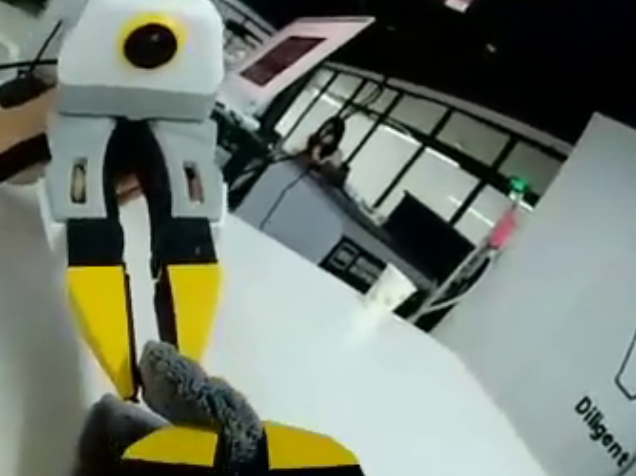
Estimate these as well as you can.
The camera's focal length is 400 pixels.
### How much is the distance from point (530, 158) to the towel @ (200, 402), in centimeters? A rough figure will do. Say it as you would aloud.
Four hundred twenty-four centimetres

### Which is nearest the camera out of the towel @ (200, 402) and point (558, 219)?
The towel @ (200, 402)

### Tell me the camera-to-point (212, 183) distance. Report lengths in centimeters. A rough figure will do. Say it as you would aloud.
Eighteen centimetres

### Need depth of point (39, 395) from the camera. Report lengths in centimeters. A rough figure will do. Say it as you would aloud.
Fourteen centimetres

